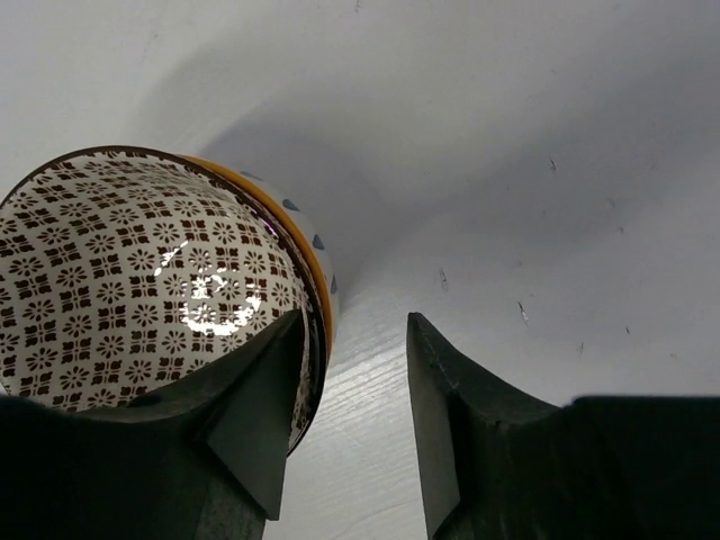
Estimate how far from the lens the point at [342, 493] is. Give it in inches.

8.8 in.

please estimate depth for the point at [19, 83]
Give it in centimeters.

19.5 cm.

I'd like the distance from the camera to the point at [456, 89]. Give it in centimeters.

17.1 cm.

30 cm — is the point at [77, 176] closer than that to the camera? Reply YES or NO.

YES.

